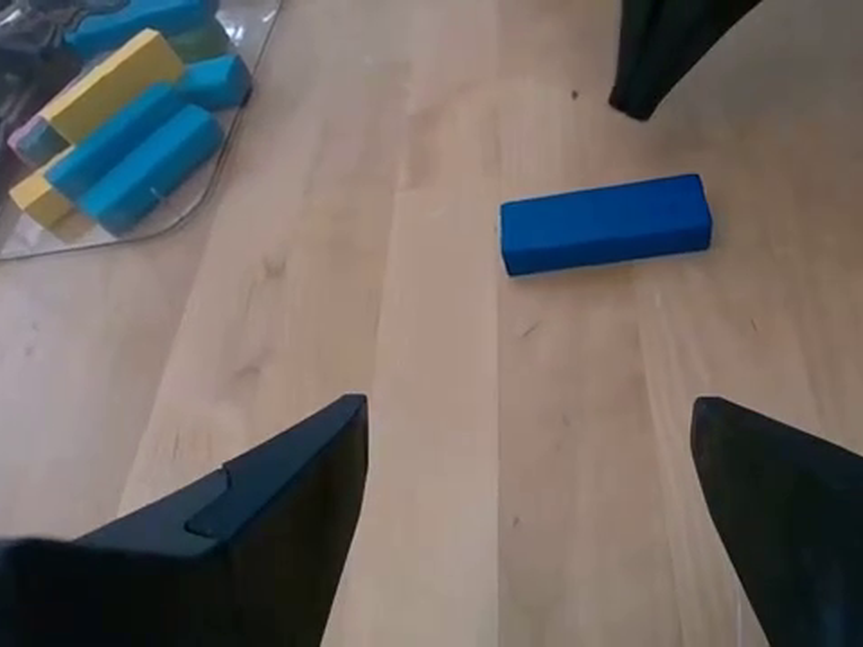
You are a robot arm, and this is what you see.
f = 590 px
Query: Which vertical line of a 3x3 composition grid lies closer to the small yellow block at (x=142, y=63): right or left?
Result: left
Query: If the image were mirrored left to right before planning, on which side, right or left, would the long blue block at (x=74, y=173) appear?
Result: right
